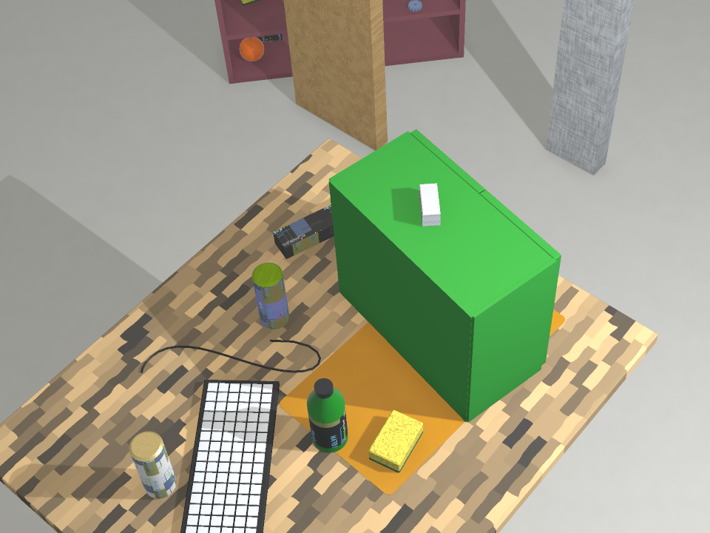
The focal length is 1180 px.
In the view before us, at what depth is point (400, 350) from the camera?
2059 mm

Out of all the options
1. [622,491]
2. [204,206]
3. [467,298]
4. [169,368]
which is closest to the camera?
[467,298]

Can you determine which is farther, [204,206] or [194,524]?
[204,206]

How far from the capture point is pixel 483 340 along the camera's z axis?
1.813 m

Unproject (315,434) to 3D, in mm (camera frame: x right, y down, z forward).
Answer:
(-64, 272, 1927)

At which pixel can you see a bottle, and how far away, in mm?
(327, 417), 1871 mm

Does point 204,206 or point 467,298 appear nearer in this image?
point 467,298

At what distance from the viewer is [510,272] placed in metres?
1.791

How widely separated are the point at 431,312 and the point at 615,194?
5.341ft

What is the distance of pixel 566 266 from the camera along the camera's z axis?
3191 mm

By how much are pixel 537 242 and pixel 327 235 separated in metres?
0.524

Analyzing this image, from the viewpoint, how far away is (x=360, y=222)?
1.901 m

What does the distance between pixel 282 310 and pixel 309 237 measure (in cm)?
18.5

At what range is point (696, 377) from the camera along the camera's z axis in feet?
9.713

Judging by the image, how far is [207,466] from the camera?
1936 mm

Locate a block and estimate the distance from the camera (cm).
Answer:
(430,204), 184.1 cm

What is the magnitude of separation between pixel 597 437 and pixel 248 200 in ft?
3.920

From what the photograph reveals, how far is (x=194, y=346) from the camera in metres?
2.104

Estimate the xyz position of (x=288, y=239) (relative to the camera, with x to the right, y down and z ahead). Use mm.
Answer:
(-124, -50, 2197)
